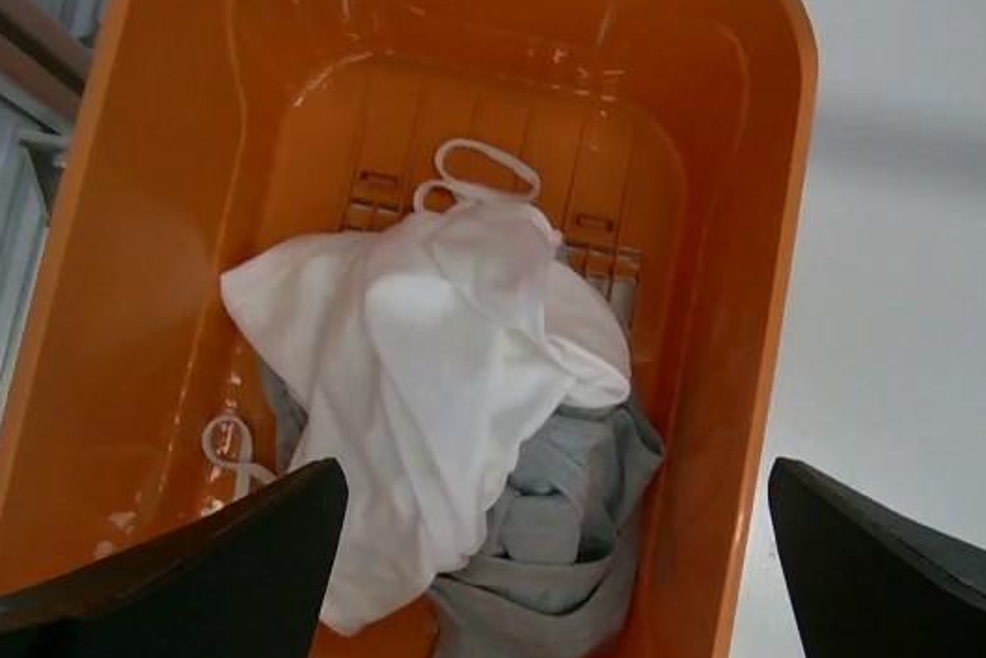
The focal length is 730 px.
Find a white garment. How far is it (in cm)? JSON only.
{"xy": [429, 340], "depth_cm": 32.9}
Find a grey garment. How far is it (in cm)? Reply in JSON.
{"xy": [541, 601], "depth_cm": 37.2}
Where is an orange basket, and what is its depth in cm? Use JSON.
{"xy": [284, 77], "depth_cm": 39.7}
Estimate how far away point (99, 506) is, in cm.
31.3
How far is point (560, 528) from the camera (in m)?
0.352
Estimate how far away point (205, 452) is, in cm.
39.3
